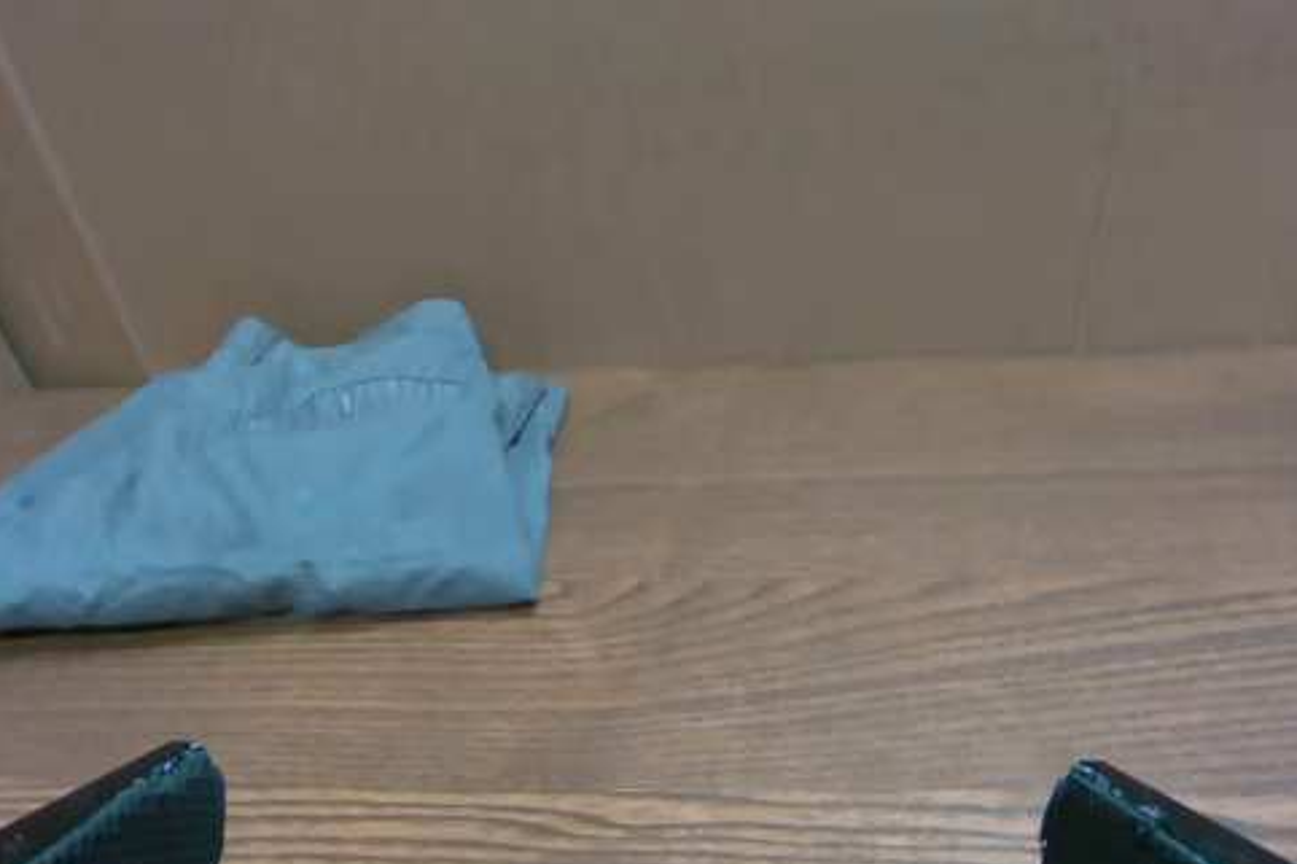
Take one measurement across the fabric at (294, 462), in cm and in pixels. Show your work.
Actual span: about 27.7 cm
Opposite edges: (15, 477), (550, 449)
Span in pixels = sqrt((550 - 15)^2 + (477 - 449)^2) = 536 px
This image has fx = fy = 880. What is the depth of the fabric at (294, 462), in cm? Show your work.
Distance from the camera = focal length * actual span / span in pixels = 880 * 27.7 / 536 = 45.5 cm
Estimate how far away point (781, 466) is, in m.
0.48
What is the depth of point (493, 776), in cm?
31.2
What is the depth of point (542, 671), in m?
0.36
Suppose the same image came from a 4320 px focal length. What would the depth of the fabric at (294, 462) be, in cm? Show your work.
Distance from the camera = focal length * actual span / span in pixels = 4320 * 27.7 / 536 = 223.3 cm
